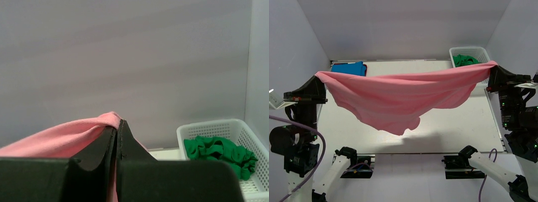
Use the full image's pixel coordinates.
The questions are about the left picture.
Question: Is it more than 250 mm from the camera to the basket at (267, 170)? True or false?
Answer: True

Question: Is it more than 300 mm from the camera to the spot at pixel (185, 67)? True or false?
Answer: True

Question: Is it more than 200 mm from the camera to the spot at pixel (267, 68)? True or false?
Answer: True

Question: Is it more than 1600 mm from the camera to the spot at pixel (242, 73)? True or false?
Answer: False

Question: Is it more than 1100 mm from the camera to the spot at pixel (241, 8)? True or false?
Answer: False

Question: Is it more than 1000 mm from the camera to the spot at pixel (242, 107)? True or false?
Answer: False

